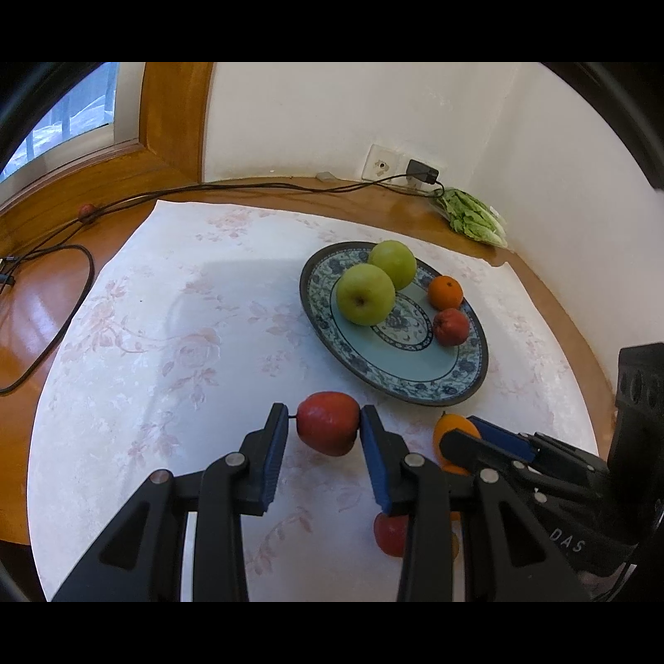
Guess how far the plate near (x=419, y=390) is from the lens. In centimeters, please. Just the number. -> 16.4
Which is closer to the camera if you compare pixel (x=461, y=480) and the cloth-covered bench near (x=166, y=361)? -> pixel (x=461, y=480)
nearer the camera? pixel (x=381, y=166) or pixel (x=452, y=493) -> pixel (x=452, y=493)
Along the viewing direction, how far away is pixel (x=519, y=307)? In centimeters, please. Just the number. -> 30.5
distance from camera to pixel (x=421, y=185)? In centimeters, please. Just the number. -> 52.1
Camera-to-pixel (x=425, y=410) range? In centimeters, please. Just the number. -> 16.6
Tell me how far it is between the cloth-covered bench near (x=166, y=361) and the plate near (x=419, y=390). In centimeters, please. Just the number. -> 16.9
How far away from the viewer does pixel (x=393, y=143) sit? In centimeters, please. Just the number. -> 41.1
